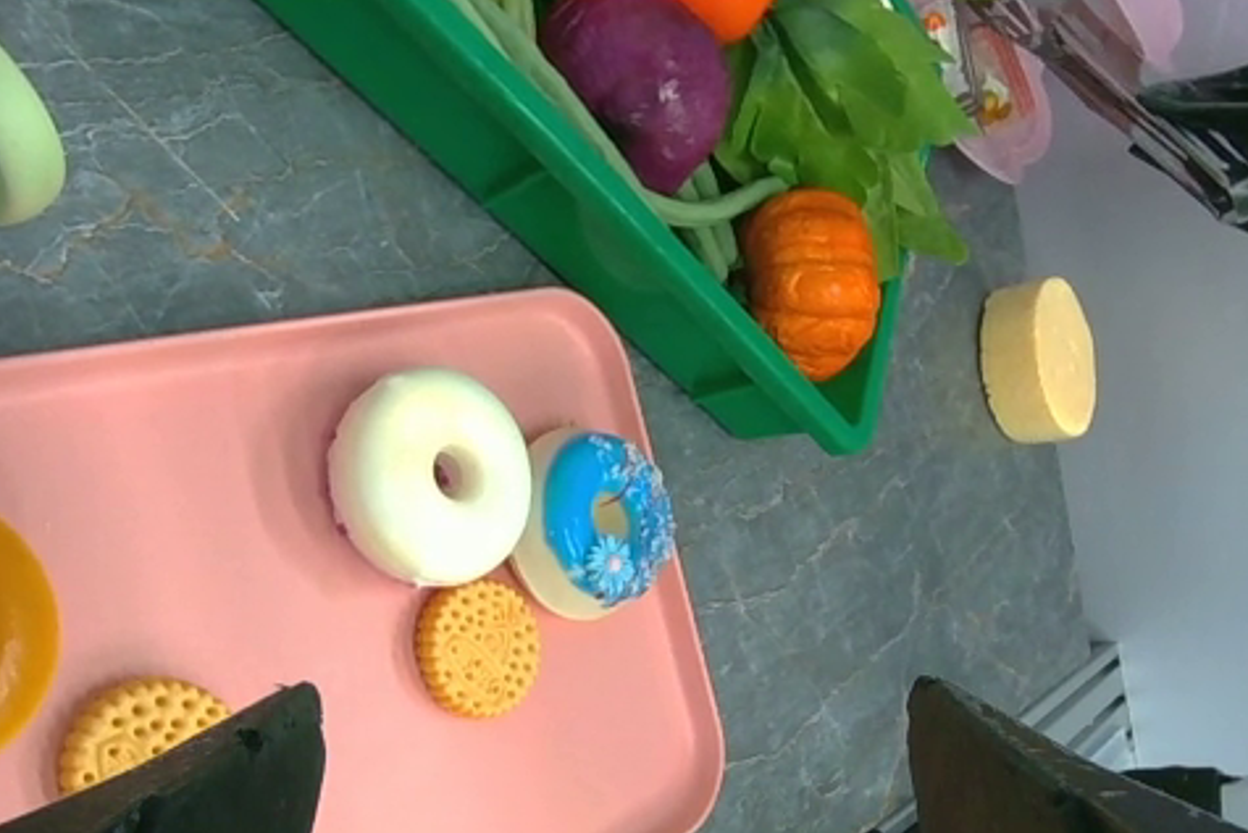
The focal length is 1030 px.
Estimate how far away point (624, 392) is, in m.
0.409
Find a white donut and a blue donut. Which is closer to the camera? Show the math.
White donut: pixel (432, 479), depth ≈ 31.3 cm
Blue donut: pixel (595, 466), depth ≈ 36.3 cm
Compare the depths: 31.3 < 36.3
Closer: white donut
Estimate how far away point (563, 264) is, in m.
0.394
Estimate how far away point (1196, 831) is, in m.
0.089
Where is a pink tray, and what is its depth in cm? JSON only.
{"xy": [156, 466], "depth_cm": 28.3}
